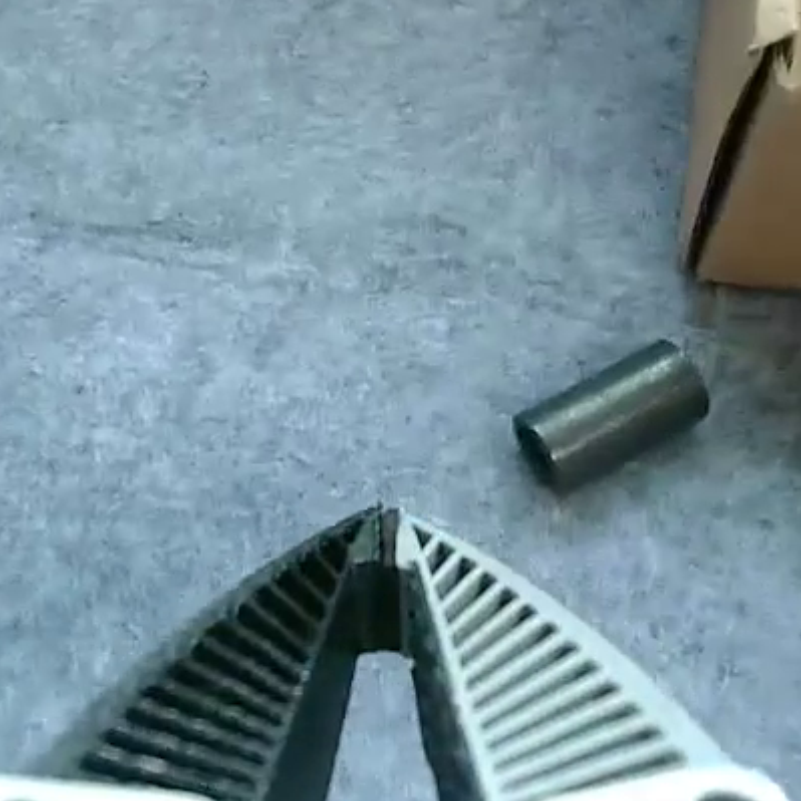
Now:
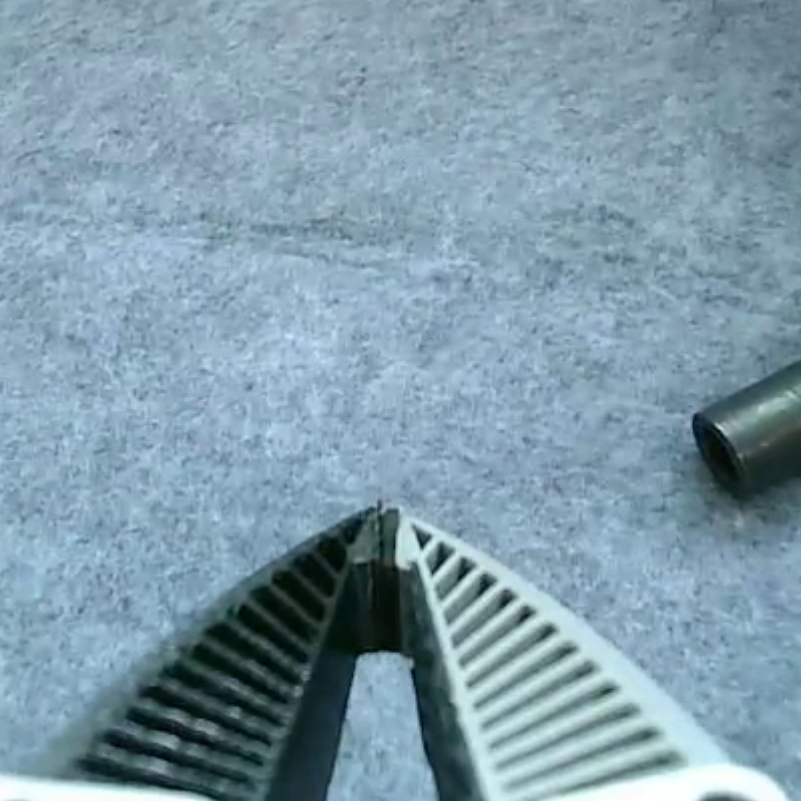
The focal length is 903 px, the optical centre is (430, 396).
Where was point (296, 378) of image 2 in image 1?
[128, 382]
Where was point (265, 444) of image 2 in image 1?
[94, 449]
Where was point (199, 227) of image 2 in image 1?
[30, 227]
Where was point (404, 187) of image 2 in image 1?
[243, 191]
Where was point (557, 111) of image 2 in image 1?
[394, 122]
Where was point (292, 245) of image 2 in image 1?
[127, 247]
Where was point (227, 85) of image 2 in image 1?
[62, 82]
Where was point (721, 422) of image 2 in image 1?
[539, 425]
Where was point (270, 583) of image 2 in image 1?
on the gripper
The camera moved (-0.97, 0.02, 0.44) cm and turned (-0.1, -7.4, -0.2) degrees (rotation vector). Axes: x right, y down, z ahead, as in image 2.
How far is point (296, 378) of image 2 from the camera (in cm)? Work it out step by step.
In image 1: (128, 382)
Lens distortion: small
Corrected for the turn = (128, 382) rotated by (0.1, 7.4, 0.2) degrees = (253, 380)
Parallax in x = 253 - 296 = -43 px
Pixels from centre = 253 - 430 = -177 px
Depth = (focal length · move right - pixels from centre · move ahead) / parallax = (903 · (-0.97) - (-177) · 0.44) / (-43) = (-875.91 - (-77.88)) / (-43) = -798.03 / (-43) = 18.6 cm
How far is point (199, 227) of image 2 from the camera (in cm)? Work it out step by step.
In image 1: (30, 227)
Lens distortion: small
Corrected for the turn = (30, 227) rotated by (0.1, 7.4, 0.2) degrees = (163, 232)
Parallax in x = 163 - 199 = -36 px
Pixels from centre = 163 - 430 = -267 px
Depth = (focal length · move right - pixels from centre · move ahead) / parallax = (903 · (-0.97) - (-267) · 0.44) / (-36) = (-875.91 - (-117.48)) / (-36) = -758.43 / (-36) = 21.1 cm
